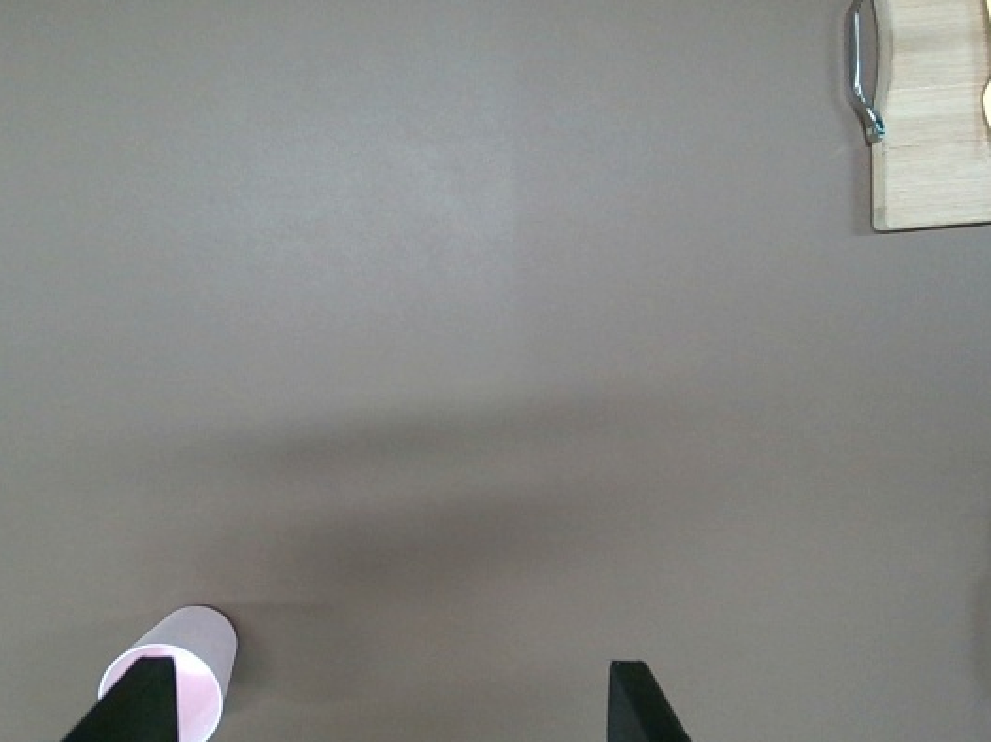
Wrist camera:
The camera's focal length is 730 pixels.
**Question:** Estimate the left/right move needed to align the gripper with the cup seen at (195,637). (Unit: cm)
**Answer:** left: 14.9 cm

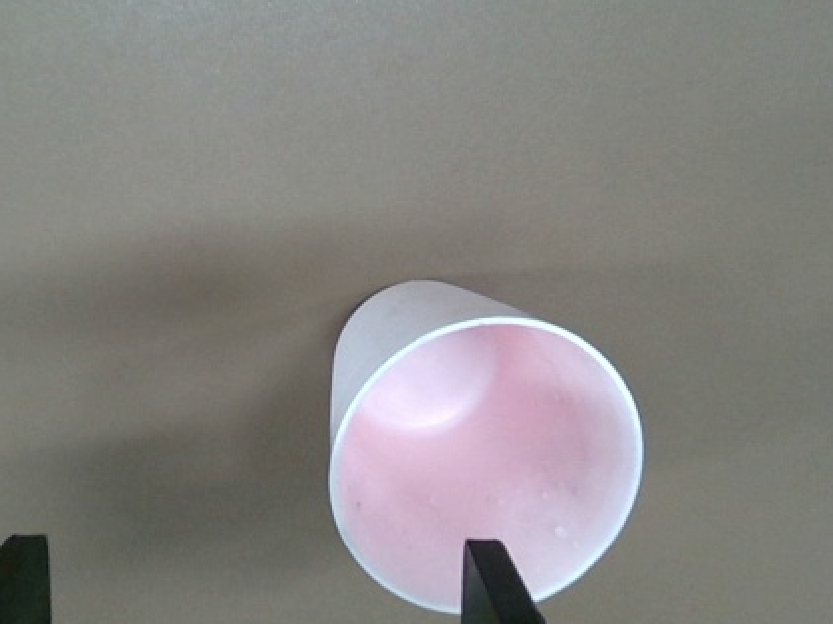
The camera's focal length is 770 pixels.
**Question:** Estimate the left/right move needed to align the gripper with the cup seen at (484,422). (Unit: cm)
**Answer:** right: 6.6 cm

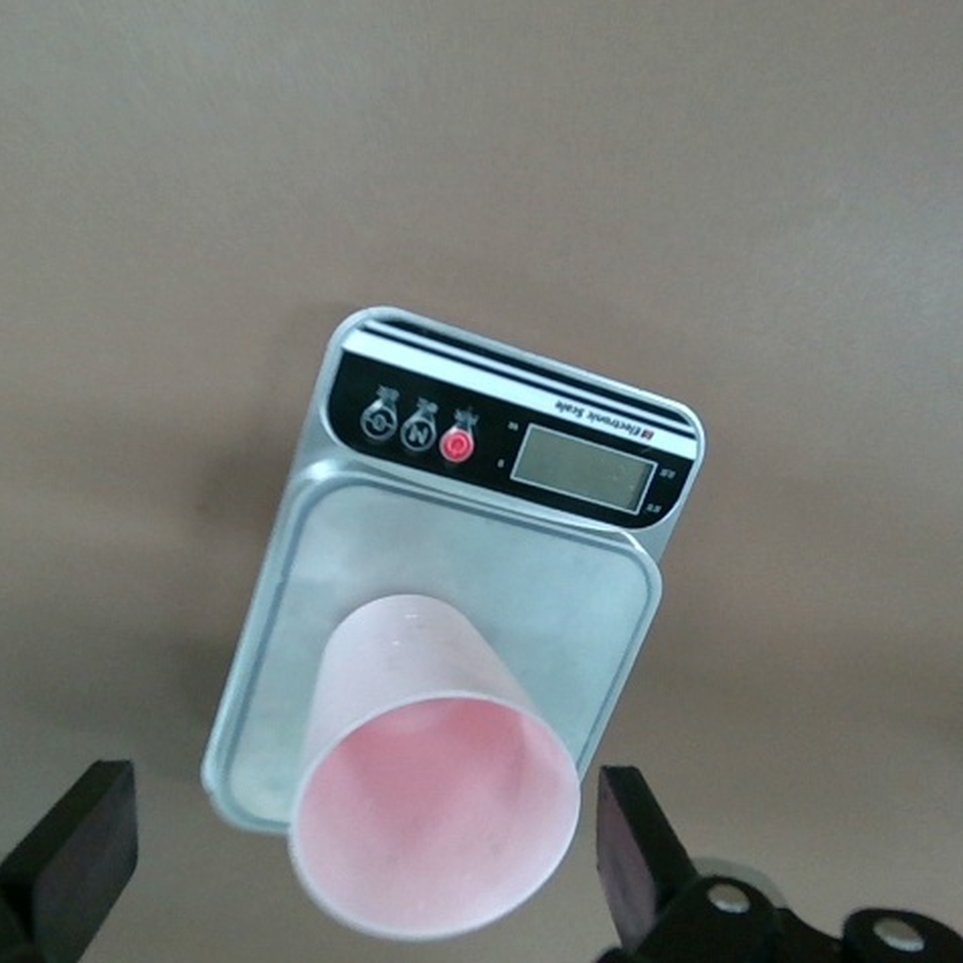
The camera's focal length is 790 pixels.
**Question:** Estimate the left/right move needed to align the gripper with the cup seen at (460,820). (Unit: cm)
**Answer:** right: 2.3 cm

